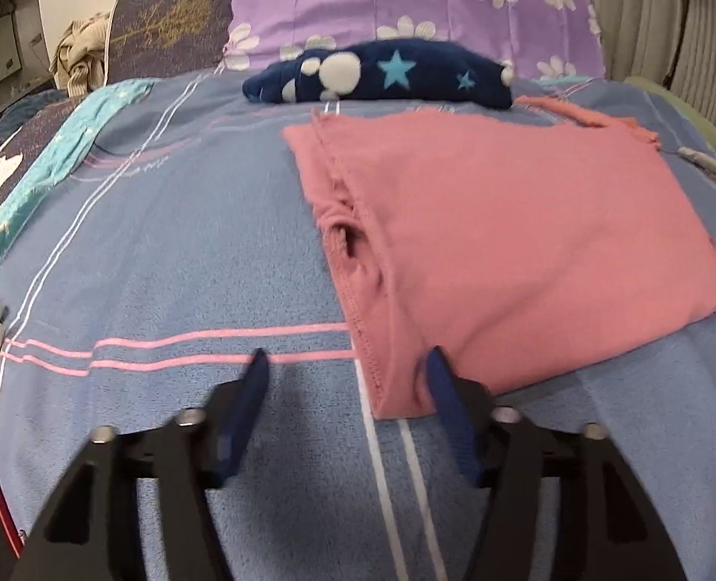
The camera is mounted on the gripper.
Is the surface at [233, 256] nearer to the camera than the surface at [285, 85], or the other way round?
The surface at [233, 256]
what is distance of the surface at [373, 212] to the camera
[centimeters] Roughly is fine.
19 cm
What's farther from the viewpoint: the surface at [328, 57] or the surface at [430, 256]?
The surface at [328, 57]
